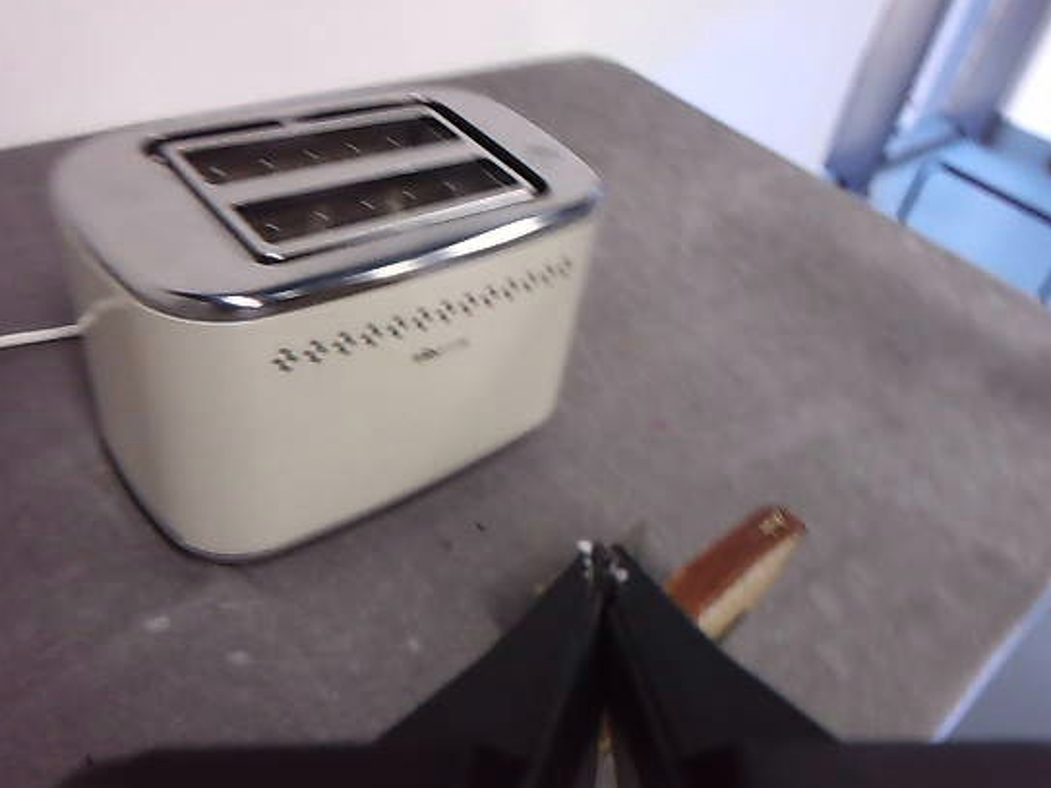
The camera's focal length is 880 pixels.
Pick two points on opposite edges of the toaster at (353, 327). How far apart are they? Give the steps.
Physical size: about 22.1 cm
Edge pixels: (308, 101), (388, 502)
Size in the image = sqrt((388 - 308)^2 + (502 - 101)^2) = 409 px
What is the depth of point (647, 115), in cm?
101.9
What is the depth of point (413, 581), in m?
0.480
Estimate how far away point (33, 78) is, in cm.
70.2
